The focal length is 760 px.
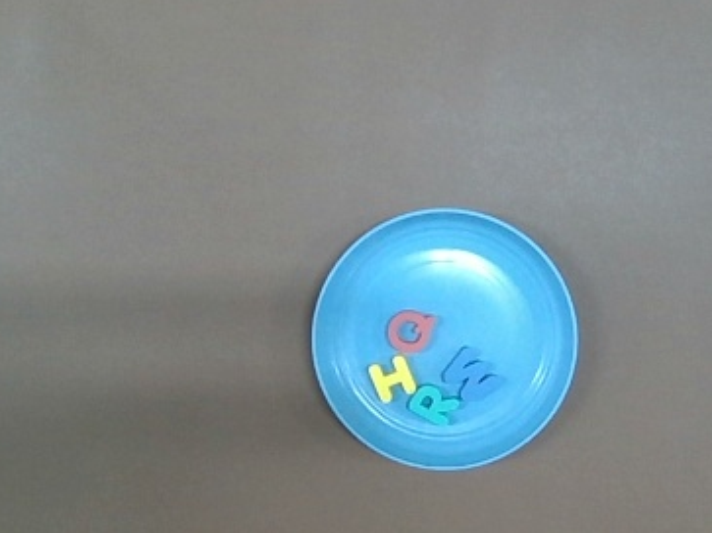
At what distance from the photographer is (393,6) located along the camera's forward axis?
0.57m

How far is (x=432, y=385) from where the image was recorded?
58.1 cm

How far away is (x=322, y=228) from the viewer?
1.923 feet

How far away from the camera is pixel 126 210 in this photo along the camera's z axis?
60.2 cm

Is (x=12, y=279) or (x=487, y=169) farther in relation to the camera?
(x=12, y=279)

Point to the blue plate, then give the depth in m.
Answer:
[365,277], 0.579 m

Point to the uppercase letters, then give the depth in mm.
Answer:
(471, 375), 576 mm

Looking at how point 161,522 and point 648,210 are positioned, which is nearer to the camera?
point 648,210

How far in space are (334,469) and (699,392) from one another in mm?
291

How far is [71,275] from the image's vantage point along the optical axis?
2.005 ft

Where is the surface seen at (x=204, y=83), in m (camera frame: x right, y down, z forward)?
(-0.112, -0.138, 0.588)

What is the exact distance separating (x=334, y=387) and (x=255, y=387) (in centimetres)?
6.7

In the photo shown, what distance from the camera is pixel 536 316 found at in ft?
1.86

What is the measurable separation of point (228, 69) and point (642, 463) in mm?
439

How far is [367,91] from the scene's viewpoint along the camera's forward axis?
57.4 centimetres

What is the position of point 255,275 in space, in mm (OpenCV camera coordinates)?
(-76, 7, 595)

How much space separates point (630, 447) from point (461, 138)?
27.3cm

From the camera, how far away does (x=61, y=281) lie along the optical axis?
0.61 metres
